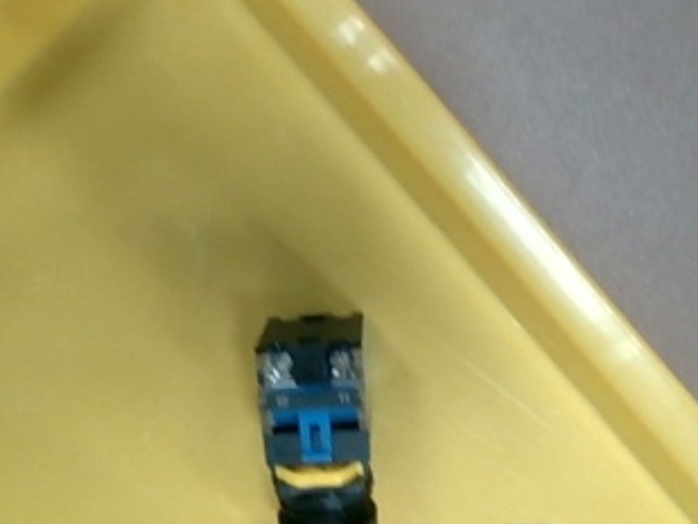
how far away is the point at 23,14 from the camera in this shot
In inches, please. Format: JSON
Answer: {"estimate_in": 9.2}
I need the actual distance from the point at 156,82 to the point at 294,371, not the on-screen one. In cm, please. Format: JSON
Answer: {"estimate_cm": 9.3}
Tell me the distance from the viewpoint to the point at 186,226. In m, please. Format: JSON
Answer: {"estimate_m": 0.261}
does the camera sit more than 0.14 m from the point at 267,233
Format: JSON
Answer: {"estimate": true}
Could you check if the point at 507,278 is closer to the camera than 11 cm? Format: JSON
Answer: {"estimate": false}
